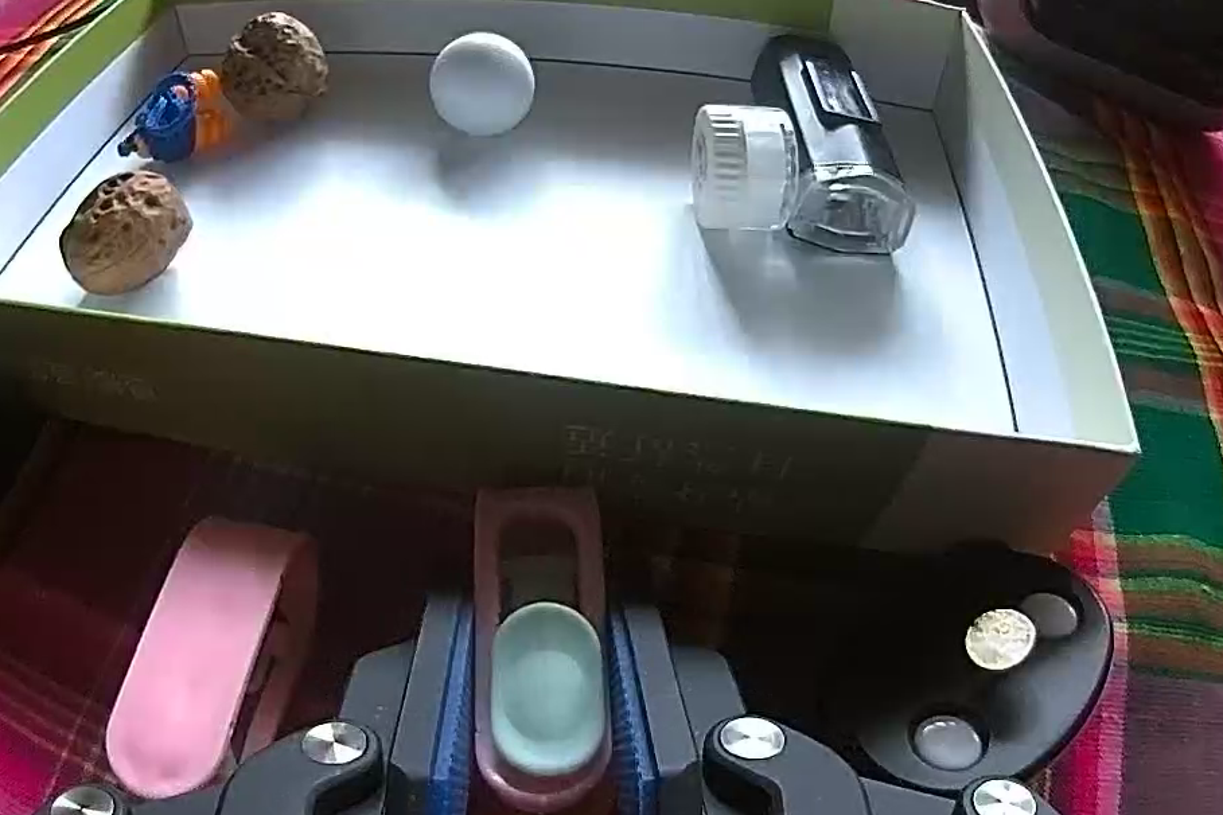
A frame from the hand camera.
Query: Tell me the width of the white ball at (479, 77) in the real world. Use centimetres. Tell me briefly.
Result: Approximately 2.6 cm.
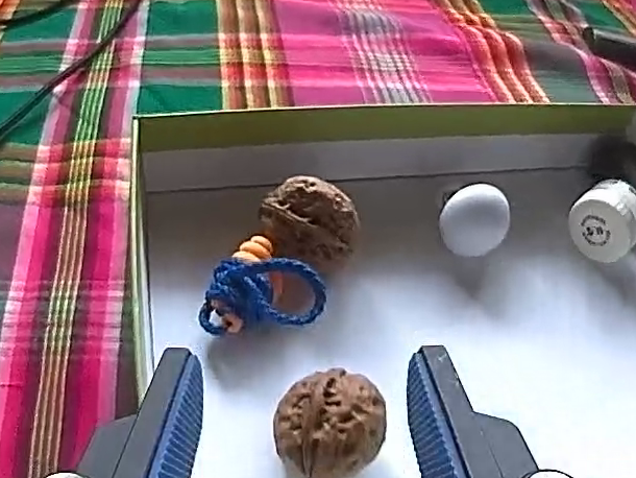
Query: Tell me the width of the walnut at (329, 416) in the real world. Use centimetres. Tell me briefly.
Result: Approximately 2.8 cm.
